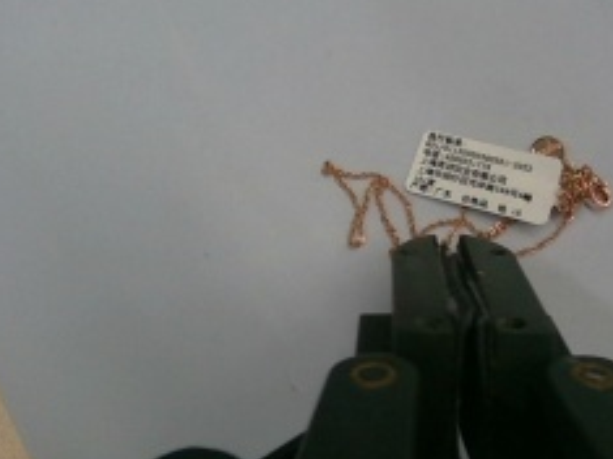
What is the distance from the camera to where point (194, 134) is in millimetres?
132

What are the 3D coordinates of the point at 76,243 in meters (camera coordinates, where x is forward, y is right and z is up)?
(0.129, -0.048, -0.003)

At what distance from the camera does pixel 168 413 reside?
0.115 metres

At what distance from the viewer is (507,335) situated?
7.2 cm

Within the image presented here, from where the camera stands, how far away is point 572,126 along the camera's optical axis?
118mm

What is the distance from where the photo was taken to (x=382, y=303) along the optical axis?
10.9cm

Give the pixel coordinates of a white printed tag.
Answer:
[483, 178]

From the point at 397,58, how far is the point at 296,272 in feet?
0.179

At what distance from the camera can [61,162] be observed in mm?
136

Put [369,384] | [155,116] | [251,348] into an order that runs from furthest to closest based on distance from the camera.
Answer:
[155,116]
[251,348]
[369,384]

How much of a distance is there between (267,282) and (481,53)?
71mm

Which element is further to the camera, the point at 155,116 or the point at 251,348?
the point at 155,116

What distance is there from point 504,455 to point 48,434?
0.089 metres

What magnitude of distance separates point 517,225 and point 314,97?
0.053m

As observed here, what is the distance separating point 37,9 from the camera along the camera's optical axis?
0.150 metres

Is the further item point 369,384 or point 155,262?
point 155,262

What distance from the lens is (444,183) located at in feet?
0.385

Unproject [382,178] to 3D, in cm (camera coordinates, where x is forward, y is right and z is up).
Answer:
(12.1, 1.7, 1.1)

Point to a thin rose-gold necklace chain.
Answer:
(379, 183)
